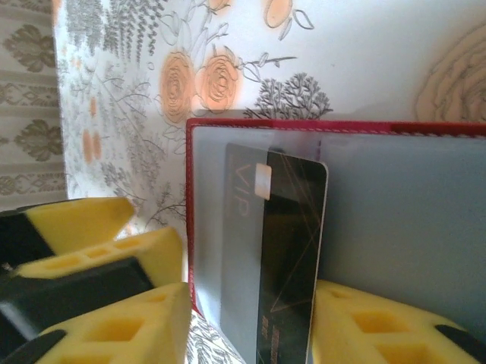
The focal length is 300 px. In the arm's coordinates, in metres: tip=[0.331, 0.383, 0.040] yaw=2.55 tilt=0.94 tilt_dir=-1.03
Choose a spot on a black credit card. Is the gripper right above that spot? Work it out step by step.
Black credit card: pixel (292, 250)
Where the gripper would land: (279, 282)
Error right in the image ≈ 0.005 m
Error up in the image ≈ 0.013 m
Image right, in the arm's axes = (cos(yaw), sin(yaw)) = (cos(2.55), sin(2.55)) = (-0.830, 0.558)
Image up, in the arm's axes = (-sin(yaw), cos(yaw)) = (-0.558, -0.830)
Move = error right × image right + error up × image up = 0.005 × (-0.830, 0.558) + 0.013 × (-0.558, -0.830) = (-0.011, -0.008) m
Target = tip + move = (0.331, 0.383) + (-0.011, -0.008) = (0.320, 0.375) m
Distance to move = √((-0.011)² + (-0.008)²) = 0.014 m
Lined up (within 0.02 m)? 0.014 < 0.02, so yes
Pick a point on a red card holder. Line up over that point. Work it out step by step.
Red card holder: pixel (190, 227)
Where the gripper would land: (279, 282)
Error right in the image ≈ -0.077 m
Error up in the image ≈ 0.005 m
Image right, in the arm's axes = (cos(yaw), sin(yaw)) = (cos(2.55), sin(2.55)) = (-0.830, 0.558)
Image up, in the arm's axes = (-sin(yaw), cos(yaw)) = (-0.558, -0.830)
Move = error right × image right + error up × image up = -0.077 × (-0.830, 0.558) + 0.005 × (-0.558, -0.830) = (0.061, -0.047) m
Target = tip + move = (0.331, 0.383) + (0.061, -0.047) = (0.392, 0.336) m
Distance to move = √(0.061² + (-0.047)²) = 0.077 m
Lined up already (within 0.02 m)? 0.077 ≥ 0.02, so no
